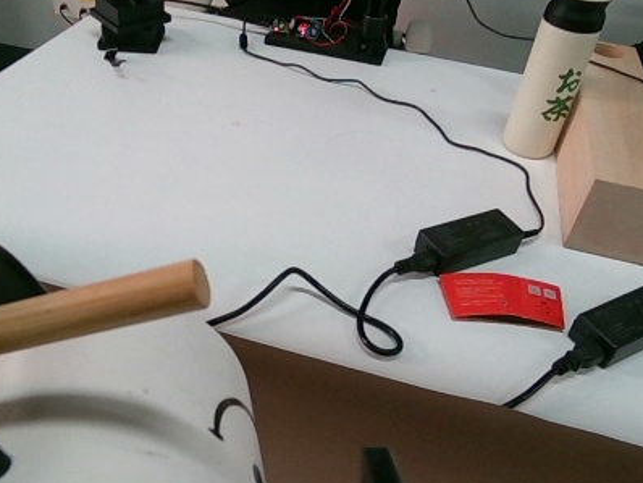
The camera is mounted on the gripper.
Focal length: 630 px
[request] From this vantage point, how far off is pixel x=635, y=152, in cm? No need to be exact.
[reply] 69 cm
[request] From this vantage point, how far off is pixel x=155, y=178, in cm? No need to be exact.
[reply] 70 cm
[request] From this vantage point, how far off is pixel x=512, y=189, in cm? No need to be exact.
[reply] 77 cm
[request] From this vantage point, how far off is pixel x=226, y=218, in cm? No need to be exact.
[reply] 66 cm
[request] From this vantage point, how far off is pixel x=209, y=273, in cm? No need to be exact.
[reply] 60 cm
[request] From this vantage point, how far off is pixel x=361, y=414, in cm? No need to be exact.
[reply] 49 cm
